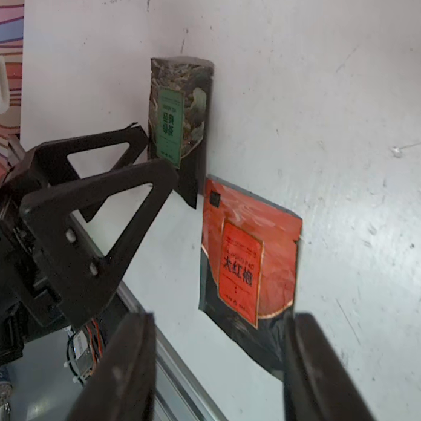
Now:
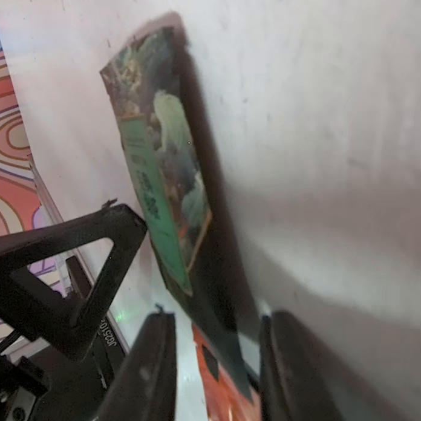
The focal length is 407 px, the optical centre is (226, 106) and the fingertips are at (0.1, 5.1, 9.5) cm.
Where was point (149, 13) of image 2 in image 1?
[218, 41]
